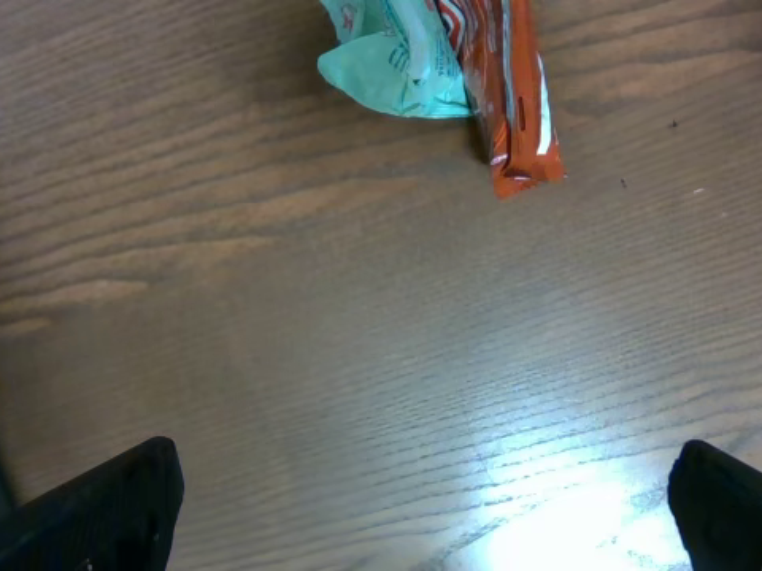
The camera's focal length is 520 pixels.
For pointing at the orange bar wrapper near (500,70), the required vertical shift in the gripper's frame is up.
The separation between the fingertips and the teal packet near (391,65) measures 0.184 metres.
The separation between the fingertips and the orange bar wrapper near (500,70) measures 0.193 metres.
